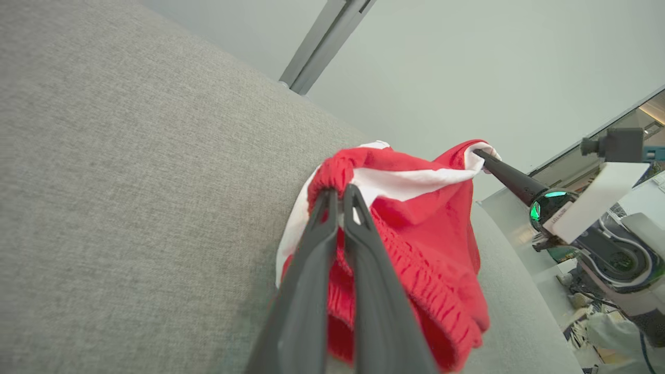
From where the picture was taken, the spot at pixel 141,199 is about 127 mm away.
Comparing how far the spot at pixel 490,244 and the spot at pixel 147,271 are from the camera, the nearer is the spot at pixel 147,271.
The spot at pixel 119,88 is at a depth of 157 mm.
Weighing the spot at pixel 543,38 against the spot at pixel 68,169 for camera distance, the nearer is the spot at pixel 68,169.
In this image, the depth of the spot at pixel 400,43 is roughly 579 mm.
In the real scene, the spot at pixel 141,199 and the spot at pixel 490,244 are separated by 502 mm, point to point.
